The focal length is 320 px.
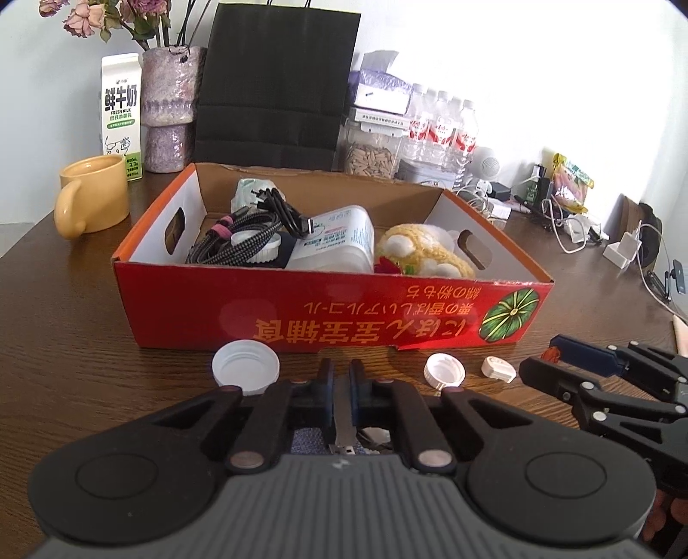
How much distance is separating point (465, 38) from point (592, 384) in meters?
0.733

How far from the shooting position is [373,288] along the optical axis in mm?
192

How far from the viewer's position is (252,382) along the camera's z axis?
0.176 m

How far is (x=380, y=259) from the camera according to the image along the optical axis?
0.263 meters

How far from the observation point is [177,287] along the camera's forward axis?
6.52 inches

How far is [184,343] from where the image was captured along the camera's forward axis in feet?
0.636

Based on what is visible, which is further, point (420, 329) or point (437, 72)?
point (437, 72)

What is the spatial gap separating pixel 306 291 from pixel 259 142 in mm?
429

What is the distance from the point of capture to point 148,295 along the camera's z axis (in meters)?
0.165

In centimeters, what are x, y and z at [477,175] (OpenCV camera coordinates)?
(31.6, -26.1, 67.1)

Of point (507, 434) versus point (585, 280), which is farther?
point (585, 280)

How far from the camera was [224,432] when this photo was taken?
0.241ft

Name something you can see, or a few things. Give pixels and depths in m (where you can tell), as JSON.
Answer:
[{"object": "small grey metal clipper", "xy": [343, 413]}, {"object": "yellow mug", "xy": [93, 194], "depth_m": 0.276}, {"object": "red cardboard box", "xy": [344, 318], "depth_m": 0.204}]

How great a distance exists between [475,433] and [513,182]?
86.4cm

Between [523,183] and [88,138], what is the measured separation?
1079 millimetres

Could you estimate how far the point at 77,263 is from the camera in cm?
25.2

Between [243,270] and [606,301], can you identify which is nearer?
[243,270]

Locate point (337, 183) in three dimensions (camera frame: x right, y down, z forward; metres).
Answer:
(-0.005, -0.126, 0.377)
